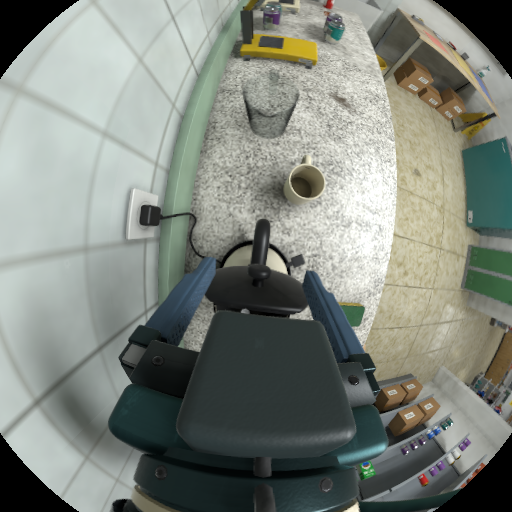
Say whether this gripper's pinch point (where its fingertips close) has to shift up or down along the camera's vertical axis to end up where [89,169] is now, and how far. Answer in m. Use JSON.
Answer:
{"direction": "up", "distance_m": 0.120}

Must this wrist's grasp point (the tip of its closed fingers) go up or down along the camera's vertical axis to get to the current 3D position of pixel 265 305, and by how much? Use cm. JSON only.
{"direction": "down", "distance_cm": 2.9}

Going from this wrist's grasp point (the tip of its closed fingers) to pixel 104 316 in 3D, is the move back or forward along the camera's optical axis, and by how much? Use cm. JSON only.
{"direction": "forward", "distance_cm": 4.1}

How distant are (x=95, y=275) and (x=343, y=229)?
1.769 ft

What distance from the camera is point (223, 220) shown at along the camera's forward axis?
0.46 meters

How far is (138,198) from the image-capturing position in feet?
0.84

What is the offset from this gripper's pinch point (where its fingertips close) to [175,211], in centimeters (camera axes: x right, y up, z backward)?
(-17.8, 11.1, -20.5)

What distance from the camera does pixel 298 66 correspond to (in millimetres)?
386

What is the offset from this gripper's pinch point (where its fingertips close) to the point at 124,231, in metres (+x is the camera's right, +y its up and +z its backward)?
(-0.216, 0.054, -0.082)

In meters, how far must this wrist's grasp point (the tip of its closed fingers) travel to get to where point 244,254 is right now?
0.19

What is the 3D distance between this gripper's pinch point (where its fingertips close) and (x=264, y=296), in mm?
23

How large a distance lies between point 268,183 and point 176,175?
225 millimetres

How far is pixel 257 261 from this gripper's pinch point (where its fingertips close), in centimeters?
10.1

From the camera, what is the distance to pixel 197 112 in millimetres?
342

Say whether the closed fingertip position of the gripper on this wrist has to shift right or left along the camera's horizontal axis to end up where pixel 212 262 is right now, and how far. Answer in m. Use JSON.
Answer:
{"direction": "left", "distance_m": 0.040}

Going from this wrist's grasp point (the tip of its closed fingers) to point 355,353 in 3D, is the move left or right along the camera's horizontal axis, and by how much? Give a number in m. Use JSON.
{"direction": "right", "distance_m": 0.044}

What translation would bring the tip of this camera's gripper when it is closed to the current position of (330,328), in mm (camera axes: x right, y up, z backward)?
(38, -26, 74)

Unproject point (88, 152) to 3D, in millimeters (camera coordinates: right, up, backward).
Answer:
(-200, 124, -135)

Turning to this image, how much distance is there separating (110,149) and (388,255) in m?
0.68

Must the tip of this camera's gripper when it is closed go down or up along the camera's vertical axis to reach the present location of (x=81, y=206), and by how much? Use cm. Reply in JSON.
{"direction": "up", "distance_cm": 7.4}
